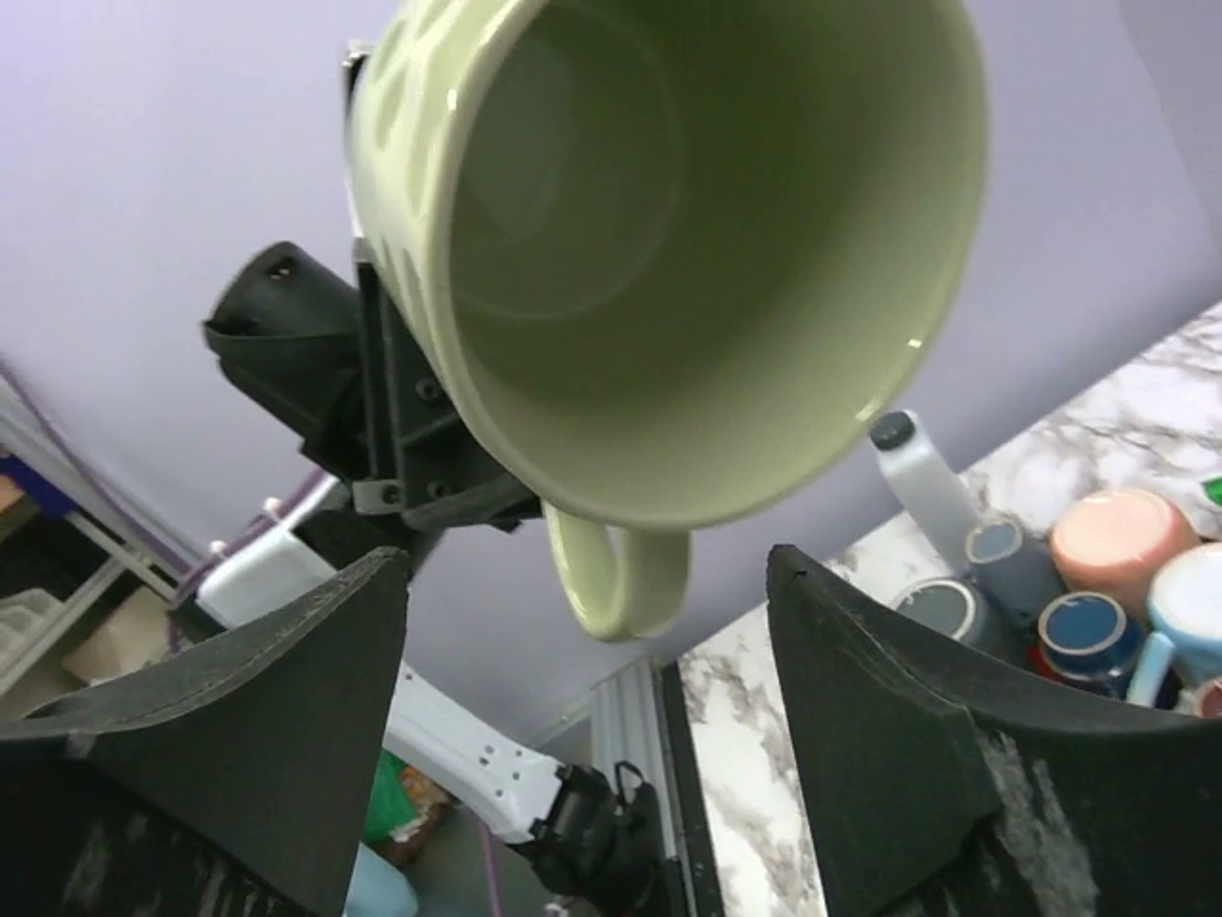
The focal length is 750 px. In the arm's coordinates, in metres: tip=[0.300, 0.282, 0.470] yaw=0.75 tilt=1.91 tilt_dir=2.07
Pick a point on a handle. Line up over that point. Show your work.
Handle: pixel (625, 593)
Going straight down, the gripper lands at: (602, 580)
Offset right in the image ≈ 0.006 m
Offset up in the image ≈ -0.011 m
Image right, in the arm's axes = (cos(yaw), sin(yaw)) = (cos(0.75), sin(0.75)) = (0.732, 0.682)
Image up, in the arm's axes = (-sin(yaw), cos(yaw)) = (-0.682, 0.732)
Move = offset right · image right + offset up · image up = 0.006 · (0.732, 0.682) + (-0.011) · (-0.682, 0.732) = (0.012, -0.004) m
New position = tip + move = (0.300, 0.282) + (0.012, -0.004) = (0.312, 0.278) m
Distance to move = √(0.012² + (-0.004)²) = 0.013 m
Lined up before moving (within 0.02 m)? 0.013 < 0.02, so yes
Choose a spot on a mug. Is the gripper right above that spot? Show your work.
Mug: pixel (669, 230)
Going straight down, the gripper lands at: (602, 580)
Offset right in the image ≈ 0.047 m
Offset up in the image ≈ 0.060 m
Image right, in the arm's axes = (cos(yaw), sin(yaw)) = (cos(0.75), sin(0.75)) = (0.732, 0.682)
Image up, in the arm's axes = (-sin(yaw), cos(yaw)) = (-0.682, 0.732)
Move = offset right · image right + offset up · image up = 0.047 · (0.732, 0.682) + 0.060 · (-0.682, 0.732) = (-0.007, 0.076) m
New position = tip + move = (0.300, 0.282) + (-0.007, 0.076) = (0.293, 0.358) m
Distance to move = √((-0.007)² + 0.076²) = 0.076 m
Lined up (within 0.02 m)? 0.076 ≥ 0.02, so no
